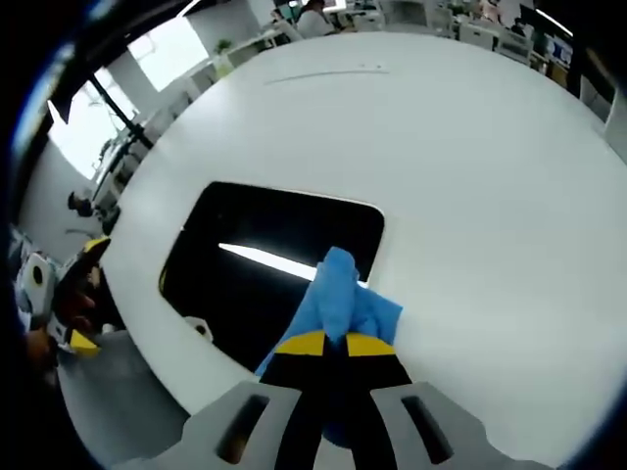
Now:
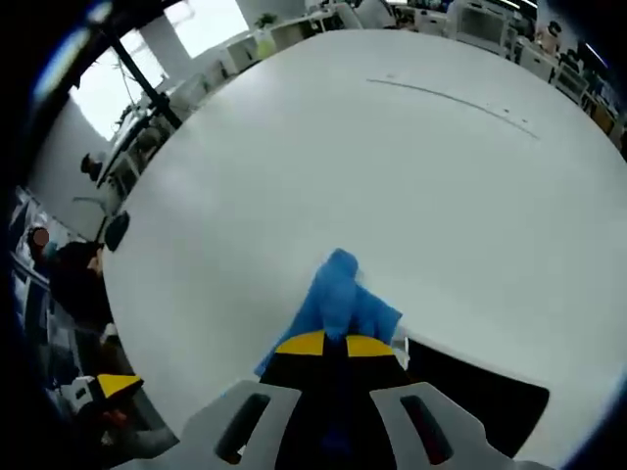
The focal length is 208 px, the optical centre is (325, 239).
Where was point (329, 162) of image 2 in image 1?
[227, 133]
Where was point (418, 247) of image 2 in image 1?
[256, 149]
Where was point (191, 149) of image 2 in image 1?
[161, 154]
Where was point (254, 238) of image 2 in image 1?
[187, 177]
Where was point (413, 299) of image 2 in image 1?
[248, 170]
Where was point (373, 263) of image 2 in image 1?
[233, 164]
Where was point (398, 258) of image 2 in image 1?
[245, 157]
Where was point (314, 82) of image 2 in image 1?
[235, 94]
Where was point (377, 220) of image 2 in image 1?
[240, 147]
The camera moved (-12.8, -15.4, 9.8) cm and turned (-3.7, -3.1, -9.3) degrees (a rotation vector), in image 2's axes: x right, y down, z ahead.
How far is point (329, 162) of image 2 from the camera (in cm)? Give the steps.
Match in image 1: (227, 133)
Lens distortion: too large to triangulate
Estimated depth ≈ 20.0 cm
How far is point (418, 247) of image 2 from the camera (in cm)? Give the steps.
Match in image 1: (256, 149)
Lens distortion: too large to triangulate
Estimated depth ≈ 14.6 cm
